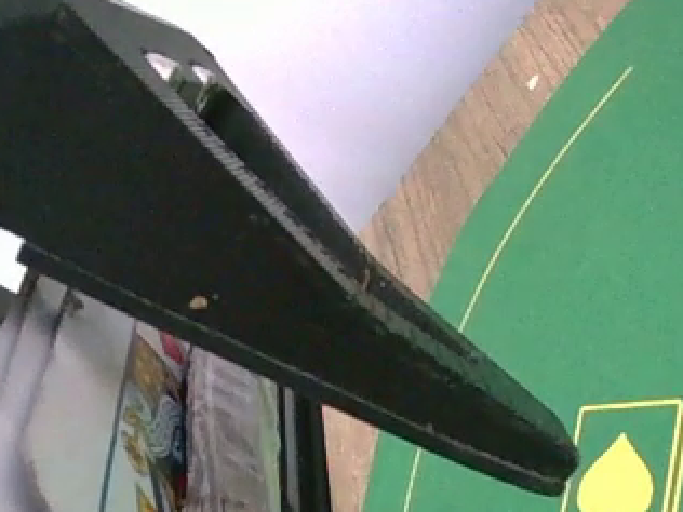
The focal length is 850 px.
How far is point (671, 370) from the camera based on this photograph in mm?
285

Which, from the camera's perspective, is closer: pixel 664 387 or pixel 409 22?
pixel 664 387

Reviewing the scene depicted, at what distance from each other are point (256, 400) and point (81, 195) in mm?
42

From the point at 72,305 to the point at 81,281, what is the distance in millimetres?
14

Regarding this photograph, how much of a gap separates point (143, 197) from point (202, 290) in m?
0.010

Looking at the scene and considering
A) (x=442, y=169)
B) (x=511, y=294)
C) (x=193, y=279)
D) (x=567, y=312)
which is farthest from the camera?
(x=442, y=169)

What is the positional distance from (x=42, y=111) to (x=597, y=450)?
266mm

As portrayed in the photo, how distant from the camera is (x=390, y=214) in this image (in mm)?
519

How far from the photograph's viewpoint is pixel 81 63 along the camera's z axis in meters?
0.069

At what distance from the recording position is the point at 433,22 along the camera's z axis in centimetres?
54.6

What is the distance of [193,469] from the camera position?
0.295 ft

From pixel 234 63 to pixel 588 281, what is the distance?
297mm

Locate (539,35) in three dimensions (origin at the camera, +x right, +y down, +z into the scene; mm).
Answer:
(96, -109, 450)

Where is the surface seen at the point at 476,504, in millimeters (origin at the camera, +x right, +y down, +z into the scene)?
(53, 99, 338)

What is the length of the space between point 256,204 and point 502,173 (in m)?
0.357

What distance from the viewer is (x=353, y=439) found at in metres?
0.451

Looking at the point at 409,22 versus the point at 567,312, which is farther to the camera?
the point at 409,22

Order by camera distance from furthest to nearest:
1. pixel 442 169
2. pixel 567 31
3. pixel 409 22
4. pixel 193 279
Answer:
pixel 409 22 > pixel 442 169 > pixel 567 31 > pixel 193 279

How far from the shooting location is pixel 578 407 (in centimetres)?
31.4

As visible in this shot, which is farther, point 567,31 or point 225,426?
point 567,31

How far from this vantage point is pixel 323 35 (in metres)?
0.544

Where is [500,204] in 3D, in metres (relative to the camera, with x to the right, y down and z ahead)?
(0.073, -0.023, 0.413)

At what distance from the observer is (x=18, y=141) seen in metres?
0.069
